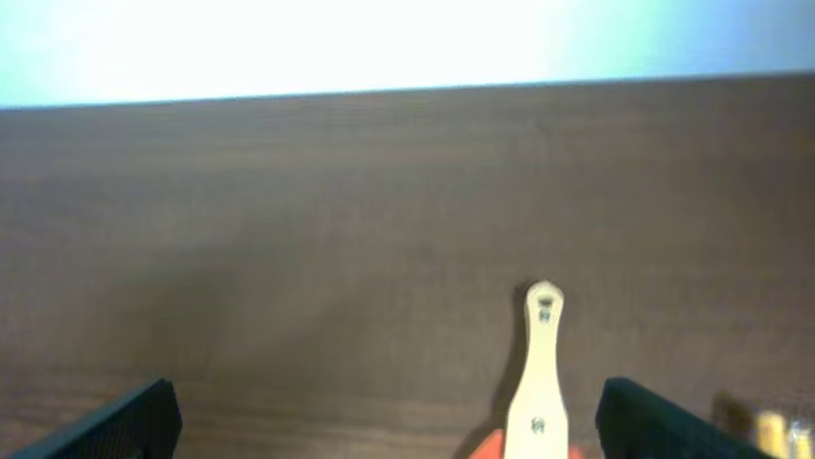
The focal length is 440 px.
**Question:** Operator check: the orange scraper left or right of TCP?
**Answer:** right

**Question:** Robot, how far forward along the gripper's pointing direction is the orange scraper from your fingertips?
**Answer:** roughly 3.9 inches

